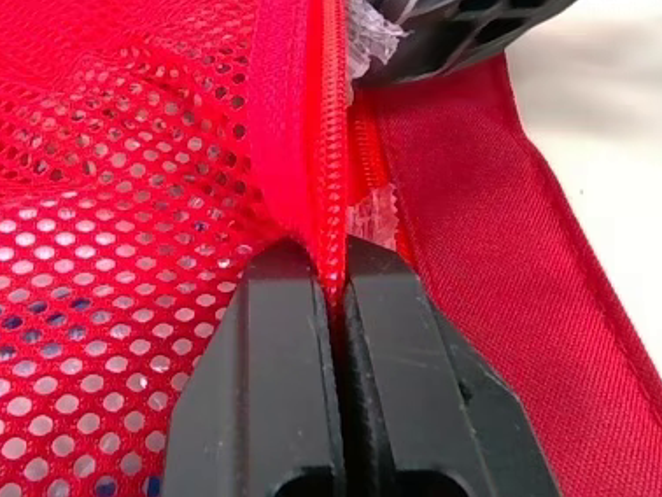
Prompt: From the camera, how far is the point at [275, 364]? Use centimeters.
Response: 6.4

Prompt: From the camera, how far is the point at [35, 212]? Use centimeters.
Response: 10.7

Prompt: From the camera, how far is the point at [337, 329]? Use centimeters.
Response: 7.2

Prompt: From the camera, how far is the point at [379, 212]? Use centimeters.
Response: 12.2

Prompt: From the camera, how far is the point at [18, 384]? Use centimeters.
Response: 8.8

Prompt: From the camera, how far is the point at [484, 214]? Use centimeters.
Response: 12.8

